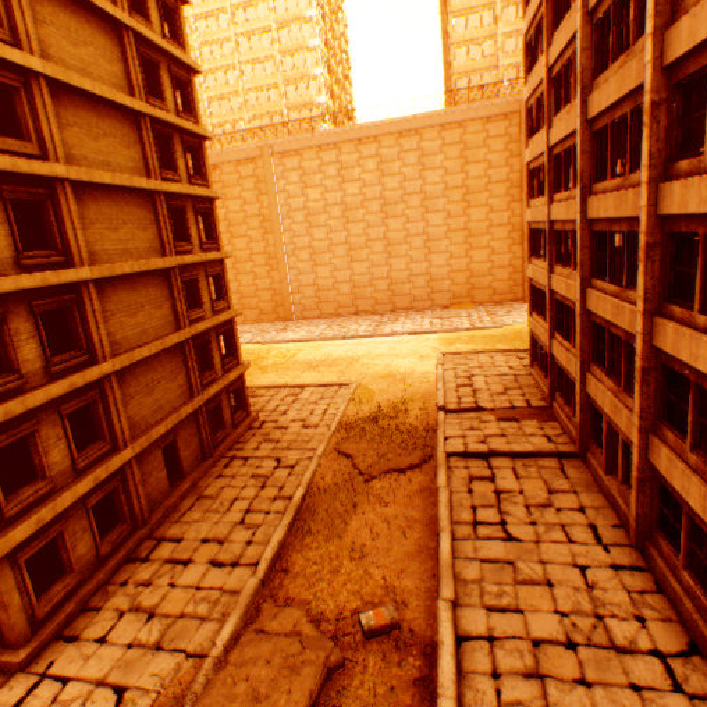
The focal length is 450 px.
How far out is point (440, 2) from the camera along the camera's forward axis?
2330 inches

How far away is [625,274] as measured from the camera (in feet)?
41.2

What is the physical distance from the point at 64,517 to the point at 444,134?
42.4 meters

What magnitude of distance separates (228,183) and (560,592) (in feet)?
153

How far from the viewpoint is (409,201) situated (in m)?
44.1

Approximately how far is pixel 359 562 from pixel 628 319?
1024 cm

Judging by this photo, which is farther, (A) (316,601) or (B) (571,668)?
(A) (316,601)

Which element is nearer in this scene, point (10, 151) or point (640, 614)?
point (640, 614)

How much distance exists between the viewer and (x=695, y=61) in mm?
8557

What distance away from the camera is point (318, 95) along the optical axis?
5134 cm

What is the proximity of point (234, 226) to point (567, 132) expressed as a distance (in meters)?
38.3

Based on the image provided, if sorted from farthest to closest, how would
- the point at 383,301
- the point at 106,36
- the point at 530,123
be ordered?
the point at 383,301
the point at 530,123
the point at 106,36

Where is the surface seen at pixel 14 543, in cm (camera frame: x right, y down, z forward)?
(-852, 474, 1095)

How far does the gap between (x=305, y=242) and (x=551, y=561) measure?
132ft

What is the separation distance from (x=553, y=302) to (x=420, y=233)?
2619 centimetres

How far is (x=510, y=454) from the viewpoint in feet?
58.9

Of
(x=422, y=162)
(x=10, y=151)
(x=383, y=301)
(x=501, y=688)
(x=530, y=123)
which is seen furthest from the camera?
(x=383, y=301)

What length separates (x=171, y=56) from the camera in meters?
18.9

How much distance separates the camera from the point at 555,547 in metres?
12.9

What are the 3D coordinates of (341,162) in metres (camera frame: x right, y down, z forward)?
(-1.28, -19.33, 44.18)

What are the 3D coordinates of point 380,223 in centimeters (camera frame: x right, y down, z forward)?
(266, -1336, 4519)

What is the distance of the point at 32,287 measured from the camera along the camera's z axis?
38.3ft

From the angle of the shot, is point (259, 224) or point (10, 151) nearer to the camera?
point (10, 151)
